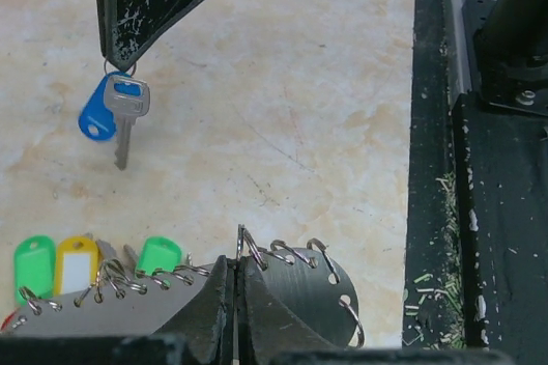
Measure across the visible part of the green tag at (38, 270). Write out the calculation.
True size ≈ 2.1 cm
Edges: (15, 270), (54, 270)
Apparent size = 54 - 15 = 39 px
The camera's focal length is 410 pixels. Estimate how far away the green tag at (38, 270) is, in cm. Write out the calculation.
Depth = focal length * true size / apparent size = 410 * 2.1 / 39 = 22.1 cm
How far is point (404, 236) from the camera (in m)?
0.253
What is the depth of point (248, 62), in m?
0.358
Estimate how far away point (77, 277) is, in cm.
21.4
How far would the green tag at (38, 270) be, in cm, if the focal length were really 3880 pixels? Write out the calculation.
Depth = focal length * true size / apparent size = 3880 * 2.1 / 39 = 208.9 cm
